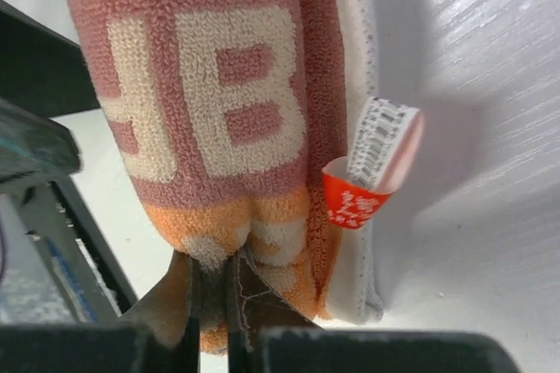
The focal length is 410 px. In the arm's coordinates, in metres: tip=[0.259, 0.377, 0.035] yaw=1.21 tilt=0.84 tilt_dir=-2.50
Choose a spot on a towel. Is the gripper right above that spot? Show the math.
Towel: pixel (229, 51)
Spot straight below the gripper: (267, 216)
Error right in the picture ≈ 0.023 m, after correcting for the viewing angle (in raw pixels, the point is left of the landing spot)
Error up in the picture ≈ 0.071 m
Picture right, in the arm's axes = (cos(yaw), sin(yaw)) = (cos(1.21), sin(1.21)) = (0.353, 0.936)
Picture up, in the arm's axes = (-sin(yaw), cos(yaw)) = (-0.936, 0.353)
Move = error right × picture right + error up × picture up = 0.023 × (0.353, 0.936) + 0.071 × (-0.936, 0.353) = (-0.058, 0.047) m
Target = tip + move = (0.259, 0.377) + (-0.058, 0.047) = (0.201, 0.424) m
Length of the move = √((-0.058)² + 0.047²) = 0.075 m
Lined up (within 0.02 m)? 0.075 ≥ 0.02, so no
